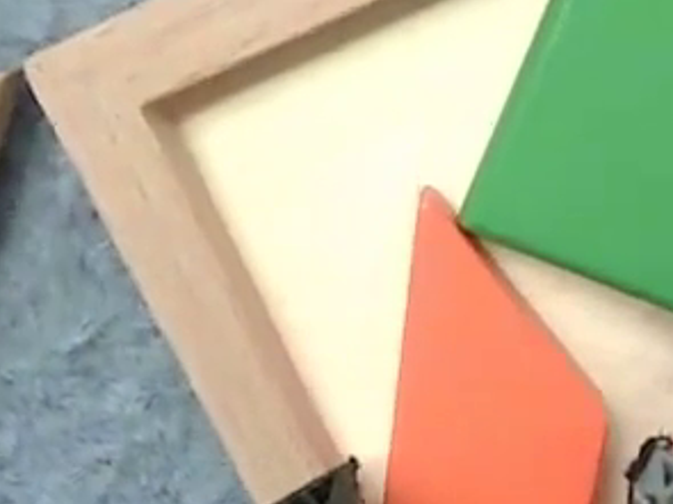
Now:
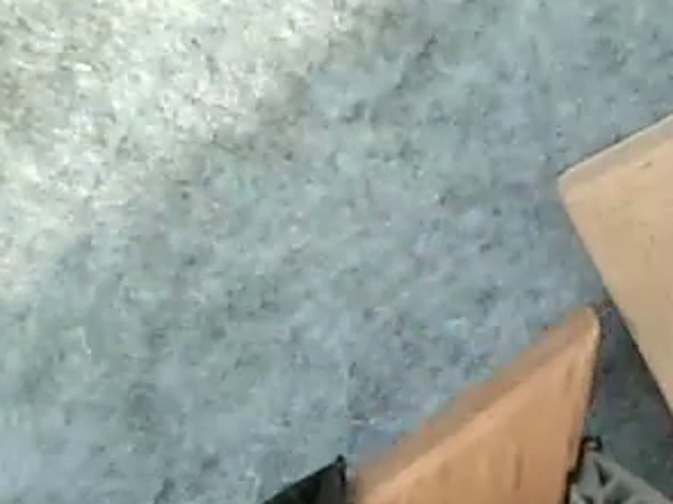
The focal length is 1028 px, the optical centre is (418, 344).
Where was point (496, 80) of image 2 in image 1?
out of view
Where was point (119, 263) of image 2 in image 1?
out of view
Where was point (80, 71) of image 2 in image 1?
out of view
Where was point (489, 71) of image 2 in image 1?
out of view
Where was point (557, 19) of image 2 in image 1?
out of view
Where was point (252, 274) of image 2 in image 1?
out of view
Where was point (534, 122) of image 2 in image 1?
out of view
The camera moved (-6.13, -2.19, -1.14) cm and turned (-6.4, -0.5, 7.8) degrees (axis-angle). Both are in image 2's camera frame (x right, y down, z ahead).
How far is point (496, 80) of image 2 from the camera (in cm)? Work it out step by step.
In image 1: out of view, so can't triangulate
Estimated depth ≈ 12.1 cm
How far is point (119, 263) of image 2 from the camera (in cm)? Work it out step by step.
In image 1: out of view, so can't triangulate
Estimated depth ≈ 13.1 cm
